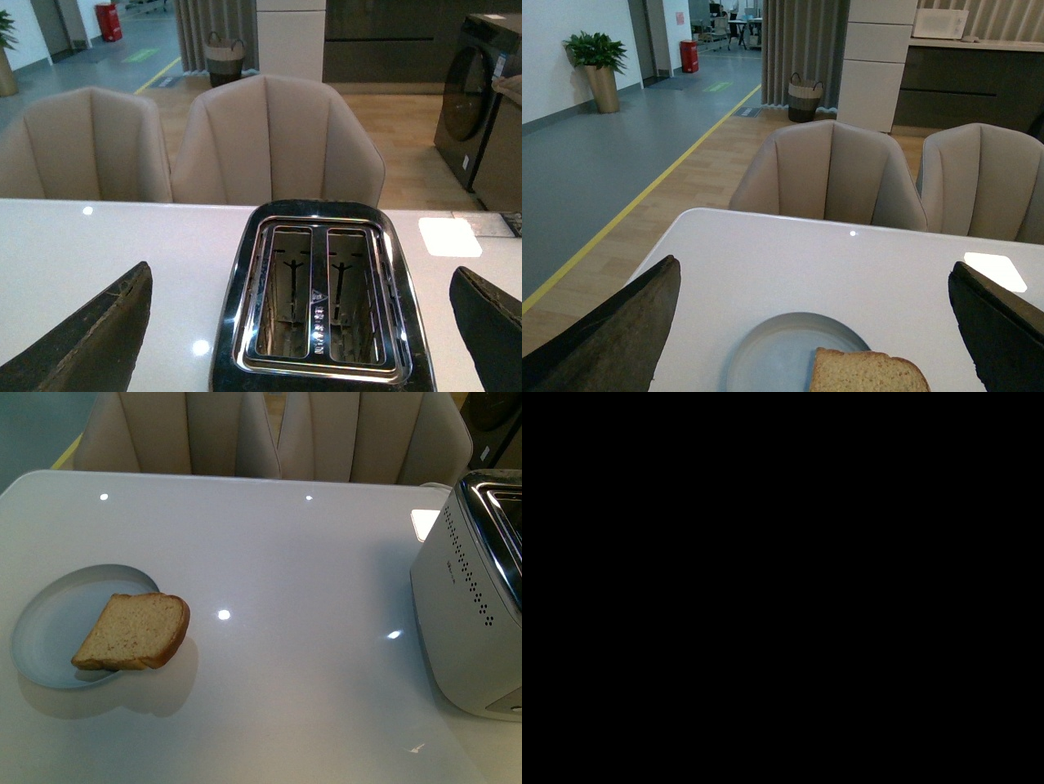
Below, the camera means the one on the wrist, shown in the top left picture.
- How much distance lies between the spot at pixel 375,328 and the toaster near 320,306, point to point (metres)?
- Somewhere around 0.049 m.
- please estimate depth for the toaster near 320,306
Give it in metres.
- About 0.286 m from the camera.
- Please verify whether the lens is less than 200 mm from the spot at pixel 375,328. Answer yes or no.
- no
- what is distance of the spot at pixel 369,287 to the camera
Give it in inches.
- 12.9 in.
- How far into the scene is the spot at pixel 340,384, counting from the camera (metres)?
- Maybe 0.233 m.
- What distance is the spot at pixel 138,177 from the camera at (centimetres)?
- The depth is 85.3 cm.
